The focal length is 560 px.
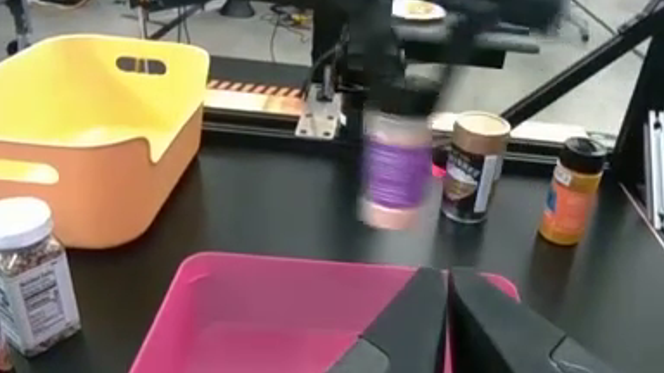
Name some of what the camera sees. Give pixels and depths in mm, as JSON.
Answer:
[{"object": "purple-labelled spice jar", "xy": [395, 171], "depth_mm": 397}]

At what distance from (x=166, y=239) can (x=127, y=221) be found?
4.6cm

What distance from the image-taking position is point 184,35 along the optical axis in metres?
3.412

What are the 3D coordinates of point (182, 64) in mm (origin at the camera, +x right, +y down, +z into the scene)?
(-177, -146, 699)

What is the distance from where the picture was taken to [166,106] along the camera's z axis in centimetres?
71.9

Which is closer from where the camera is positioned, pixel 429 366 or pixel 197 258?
pixel 429 366

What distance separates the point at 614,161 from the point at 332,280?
490mm

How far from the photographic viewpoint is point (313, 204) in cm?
62.9

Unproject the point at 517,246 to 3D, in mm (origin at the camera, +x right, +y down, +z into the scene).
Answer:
(200, 64, 584)

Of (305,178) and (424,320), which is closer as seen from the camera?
(424,320)

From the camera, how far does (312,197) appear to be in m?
0.643

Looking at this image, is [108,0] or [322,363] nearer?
[322,363]

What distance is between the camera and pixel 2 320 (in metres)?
0.432

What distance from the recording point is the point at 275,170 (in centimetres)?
68.9

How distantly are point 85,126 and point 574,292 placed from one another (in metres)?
0.595

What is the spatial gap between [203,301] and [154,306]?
0.058 metres

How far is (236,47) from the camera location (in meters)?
3.296

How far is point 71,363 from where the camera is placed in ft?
1.408
